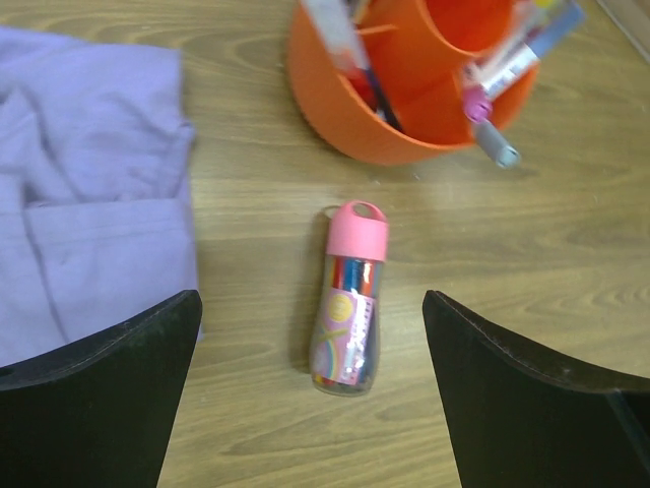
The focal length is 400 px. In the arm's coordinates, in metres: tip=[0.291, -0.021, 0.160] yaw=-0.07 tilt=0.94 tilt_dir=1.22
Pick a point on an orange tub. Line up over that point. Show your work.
Orange tub: pixel (420, 41)
Where the gripper would land: (248, 277)
Gap right in the image ≈ 0.071 m
Gap up in the image ≈ 0.126 m
Image right, in the arm's axes = (cos(yaw), sin(yaw)) = (cos(-0.07), sin(-0.07)) = (0.998, -0.070)
Image up, in the arm's axes = (-sin(yaw), cos(yaw)) = (0.070, 0.998)
Move = gap right × image right + gap up × image up = 0.071 × (0.998, -0.070) + 0.126 × (0.070, 0.998) = (0.080, 0.121) m
New position = tip + move = (0.291, -0.021) + (0.080, 0.121) = (0.371, 0.100) m
Distance to move = √(0.080² + 0.121²) = 0.145 m
Lined up before moving (within 0.02 m)? 0.145 ≥ 0.02, so no
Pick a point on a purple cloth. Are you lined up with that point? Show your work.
Purple cloth: pixel (98, 246)
Where the gripper would land: (248, 277)
Gap right in the image ≈ -0.088 m
Gap up in the image ≈ 0.021 m
Image right, in the arm's axes = (cos(yaw), sin(yaw)) = (cos(-0.07), sin(-0.07)) = (0.998, -0.070)
Image up, in the arm's axes = (-sin(yaw), cos(yaw)) = (0.070, 0.998)
Move = gap right × image right + gap up × image up = -0.088 × (0.998, -0.070) + 0.021 × (0.070, 0.998) = (-0.086, 0.027) m
New position = tip + move = (0.291, -0.021) + (-0.086, 0.027) = (0.205, 0.006) m
Distance to move = √((-0.086)² + 0.027²) = 0.090 m
Lined up (within 0.02 m)? 0.090 ≥ 0.02, so no
